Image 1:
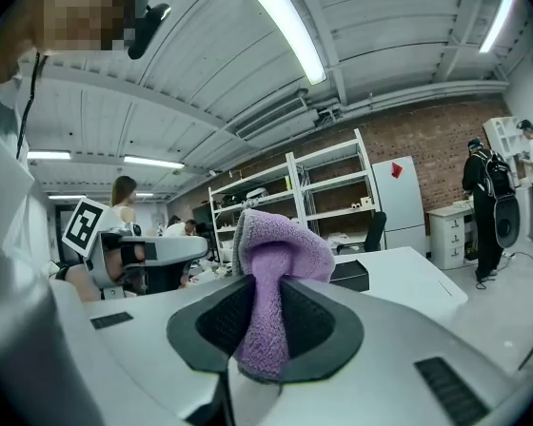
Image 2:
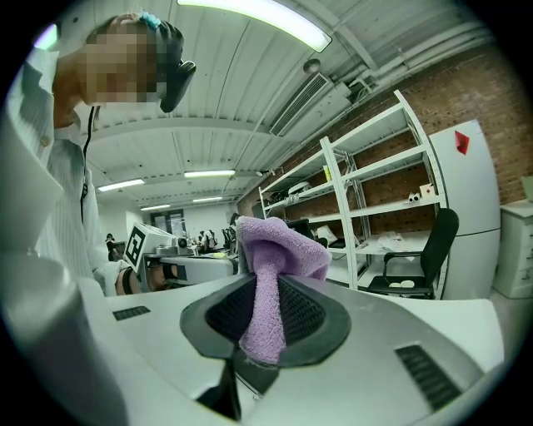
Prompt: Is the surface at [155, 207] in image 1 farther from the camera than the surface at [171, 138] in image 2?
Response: Yes

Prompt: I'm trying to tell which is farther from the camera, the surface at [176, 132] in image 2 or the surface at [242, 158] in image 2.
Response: The surface at [242, 158] in image 2

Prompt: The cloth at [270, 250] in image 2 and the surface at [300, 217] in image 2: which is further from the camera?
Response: The surface at [300, 217] in image 2

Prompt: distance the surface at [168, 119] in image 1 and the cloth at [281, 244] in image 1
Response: 9.2 feet

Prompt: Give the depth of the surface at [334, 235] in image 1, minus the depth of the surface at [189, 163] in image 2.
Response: -2.1 feet

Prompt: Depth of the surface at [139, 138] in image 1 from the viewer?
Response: 6.5 feet

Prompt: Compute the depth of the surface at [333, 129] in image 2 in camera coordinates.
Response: 6.2 feet

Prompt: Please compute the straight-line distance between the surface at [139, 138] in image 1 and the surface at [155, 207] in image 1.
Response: 12.1 feet

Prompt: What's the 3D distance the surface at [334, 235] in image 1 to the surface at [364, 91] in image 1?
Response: 8.5 feet

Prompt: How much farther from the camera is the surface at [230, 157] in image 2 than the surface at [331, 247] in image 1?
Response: 4.2 feet

